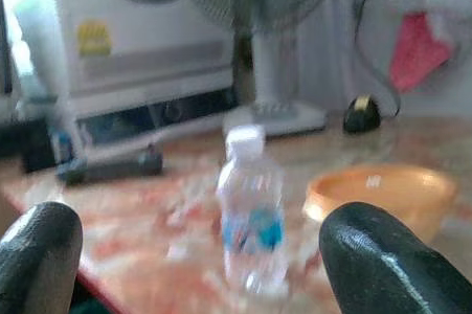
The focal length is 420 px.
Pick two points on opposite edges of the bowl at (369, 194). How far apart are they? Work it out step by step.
Physical span: about 12.2 cm
Edge pixels: (309, 184), (449, 209)
Apparent span = sqrt((449 - 309)^2 + (209 - 184)^2) = 142 px
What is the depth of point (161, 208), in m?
0.603
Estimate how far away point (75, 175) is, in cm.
79.8
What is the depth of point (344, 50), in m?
1.095
